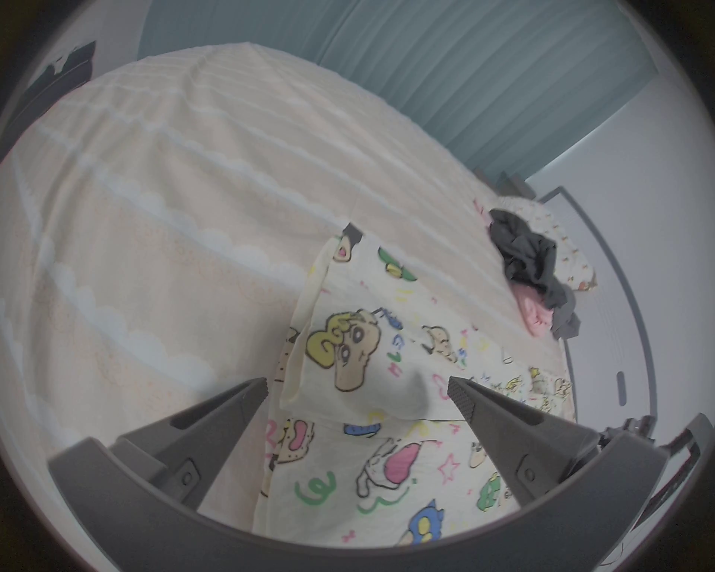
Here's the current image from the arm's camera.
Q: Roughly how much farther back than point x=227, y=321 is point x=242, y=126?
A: 7.0 cm
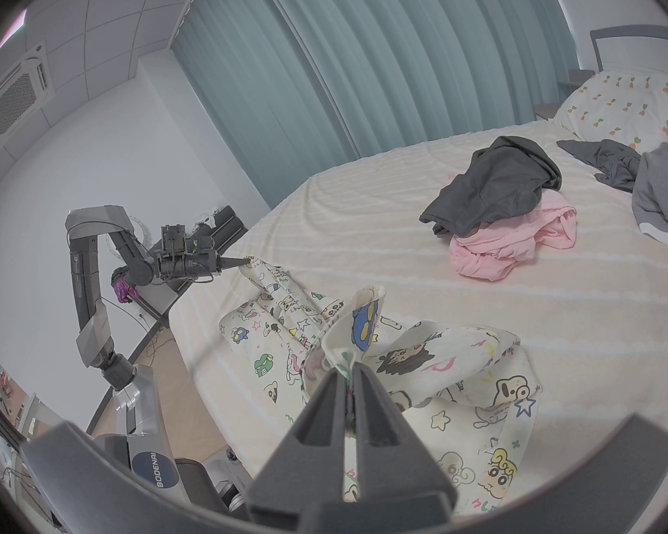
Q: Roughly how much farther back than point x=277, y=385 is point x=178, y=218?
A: 178.5 cm
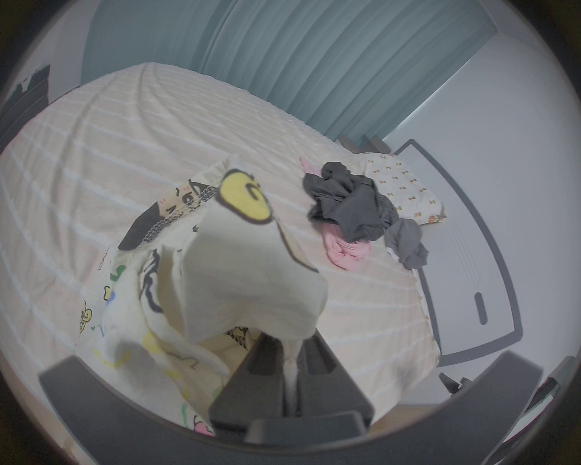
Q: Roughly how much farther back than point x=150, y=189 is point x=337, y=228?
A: 15.9 cm
